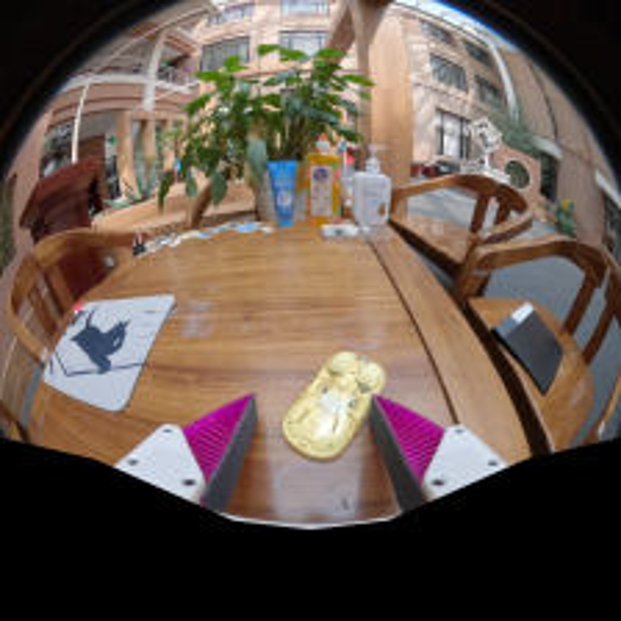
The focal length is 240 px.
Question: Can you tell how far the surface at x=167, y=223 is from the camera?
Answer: 1514 millimeters

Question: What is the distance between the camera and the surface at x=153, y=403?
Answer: 192 millimeters

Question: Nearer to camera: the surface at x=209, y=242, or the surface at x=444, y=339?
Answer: the surface at x=444, y=339

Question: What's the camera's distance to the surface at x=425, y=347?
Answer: 251 millimeters

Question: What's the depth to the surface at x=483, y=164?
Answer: 3669 millimeters

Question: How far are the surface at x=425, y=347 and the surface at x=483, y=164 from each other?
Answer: 6174 millimeters

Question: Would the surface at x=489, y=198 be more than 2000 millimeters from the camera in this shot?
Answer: no

